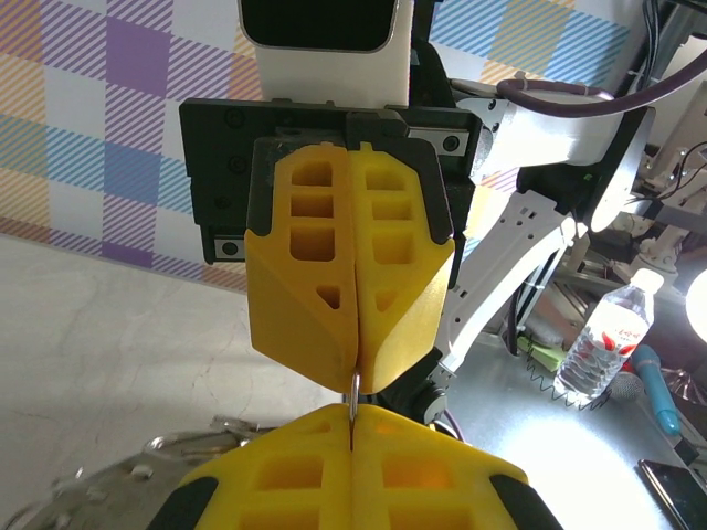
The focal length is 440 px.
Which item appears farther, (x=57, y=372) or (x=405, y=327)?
(x=57, y=372)

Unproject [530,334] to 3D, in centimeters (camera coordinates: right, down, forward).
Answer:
(32.7, 12.1, 77.1)

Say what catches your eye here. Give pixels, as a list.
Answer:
- keyring [354, 387]

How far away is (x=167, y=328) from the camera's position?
0.582m

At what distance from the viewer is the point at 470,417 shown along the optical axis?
0.590 metres

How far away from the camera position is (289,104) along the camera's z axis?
0.137 meters

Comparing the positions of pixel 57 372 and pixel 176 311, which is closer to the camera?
pixel 57 372

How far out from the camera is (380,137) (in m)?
0.126

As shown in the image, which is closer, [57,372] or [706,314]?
[57,372]

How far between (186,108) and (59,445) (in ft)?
1.360

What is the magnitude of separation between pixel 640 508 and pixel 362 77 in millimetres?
639

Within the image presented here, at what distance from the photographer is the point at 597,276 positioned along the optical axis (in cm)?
119.9

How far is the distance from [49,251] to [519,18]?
766mm

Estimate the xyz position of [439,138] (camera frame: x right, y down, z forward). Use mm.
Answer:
(32, -45, 152)

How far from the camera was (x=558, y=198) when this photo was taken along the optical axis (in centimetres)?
40.5

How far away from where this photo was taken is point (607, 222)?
0.423 m

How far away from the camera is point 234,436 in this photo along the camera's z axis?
0.456 metres

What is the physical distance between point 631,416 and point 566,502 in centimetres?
27.6
